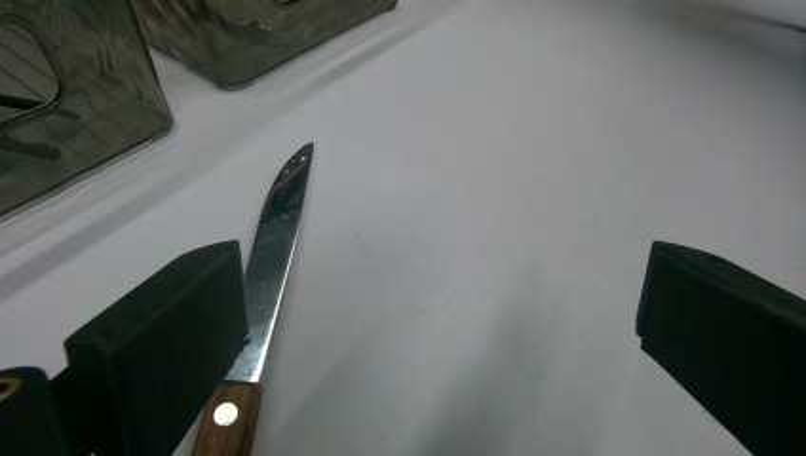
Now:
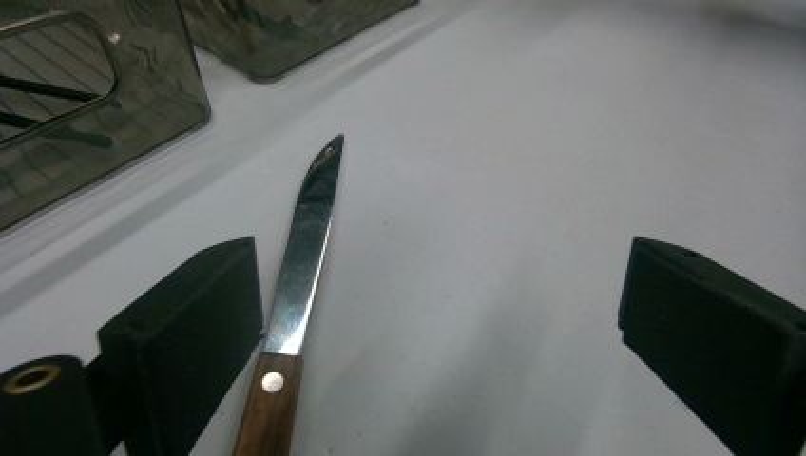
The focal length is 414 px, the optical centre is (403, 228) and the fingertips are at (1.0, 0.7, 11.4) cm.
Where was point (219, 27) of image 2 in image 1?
[182, 32]
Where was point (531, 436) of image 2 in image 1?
out of view
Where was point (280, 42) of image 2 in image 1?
[248, 48]
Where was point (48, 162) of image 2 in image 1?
out of view
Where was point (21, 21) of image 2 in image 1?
out of view
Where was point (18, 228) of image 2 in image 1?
out of view
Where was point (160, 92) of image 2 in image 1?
[116, 99]
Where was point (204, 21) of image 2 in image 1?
[167, 26]
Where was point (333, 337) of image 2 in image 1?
[297, 360]
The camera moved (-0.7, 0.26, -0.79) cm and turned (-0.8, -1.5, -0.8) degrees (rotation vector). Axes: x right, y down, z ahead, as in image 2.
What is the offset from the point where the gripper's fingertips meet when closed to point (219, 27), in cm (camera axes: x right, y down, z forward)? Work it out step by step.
In image 1: (182, 32)
Lens distortion: small
With the camera's turn undone = (182, 32) rotated by (0.8, 1.5, 0.8) degrees = (197, 25)
Disparity in x = 197 - 219 = -22 px
Pixels from centre = 197 - 403 = -206 px
Depth = (focal length · move right - pixels from centre · move ahead) / disparity = (414 · (-0.7) - (-206) · (-0.79)) / (-22) = (-289.8 - 162.74) / (-22) = -452.54 / (-22) = 20.6 cm
Right of the camera = (x - centre x) · depth / focal length = (219 - 403) · 20.6 / 414 = -9.2 cm
Down from the camera = (y - centre y) · depth / focal length = (27 - 228) · 20.6 / 414 = -10.0 cm
Offset = (right, down, depth) - fingertips = (-9.2, -10.0, 20.6) - (1.0, 0.7, 11.4) = (-10.2, -10.7, 9.2) cm
If I closed now, would that point be between the fingertips? no
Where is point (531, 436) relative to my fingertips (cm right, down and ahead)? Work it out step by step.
In image 1: out of view, so can't triangulate
Depth by eye ≈ 12.3 cm
Right of the camera = (x - centre x) · depth / focal length = (531 - 403) · 12.3 / 414 = 3.8 cm
Down from the camera = (y - centre y) · depth / focal length = (436 - 228) · 12.3 / 414 = 6.2 cm
Offset = (right, down, depth) - fingertips = (3.8, 6.2, 12.3) - (1.0, 0.7, 11.4) = (2.8, 5.5, 0.9) cm
If I closed now, would that point be between the fingertips? no
